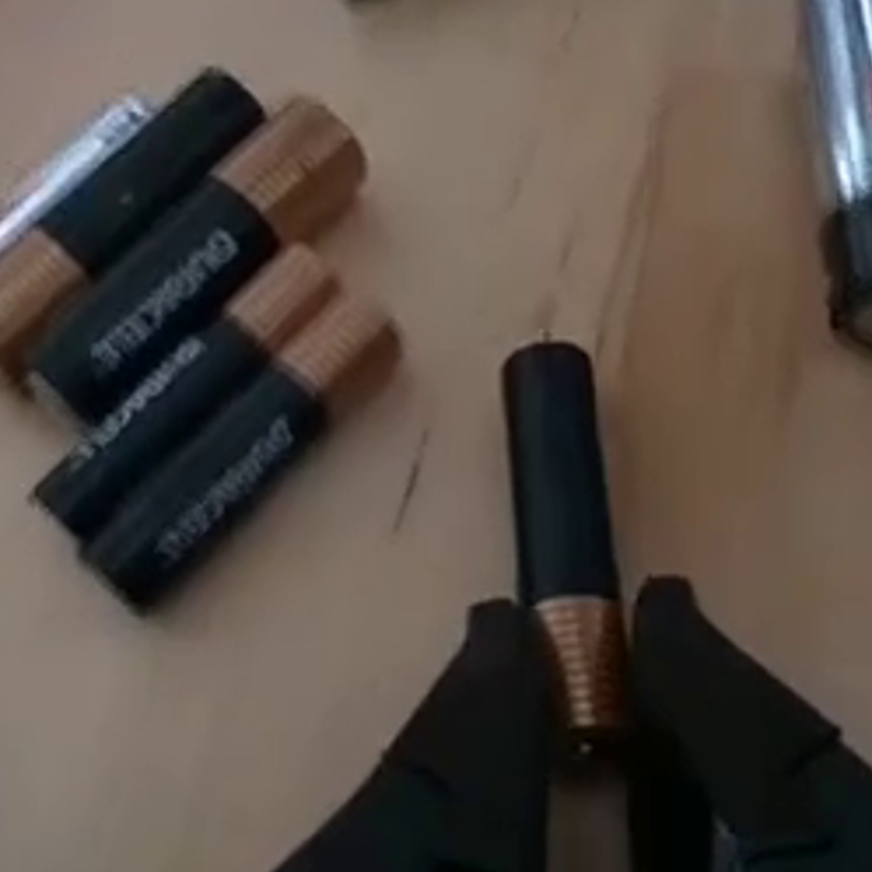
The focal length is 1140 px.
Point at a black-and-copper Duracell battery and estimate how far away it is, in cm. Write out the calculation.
Pixel: (274, 194)
Edge pixels: (58, 397), (348, 127)
Apparent size = sqrt((348 - 58)^2 + (397 - 127)^2) = 396 px
Actual size ≈ 4.8 cm
Distance from the camera = focal length * actual size / apparent size = 1140 * 4.8 / 396 = 13.8 cm
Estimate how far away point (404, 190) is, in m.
0.15
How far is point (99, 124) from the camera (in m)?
0.15
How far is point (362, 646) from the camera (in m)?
0.12
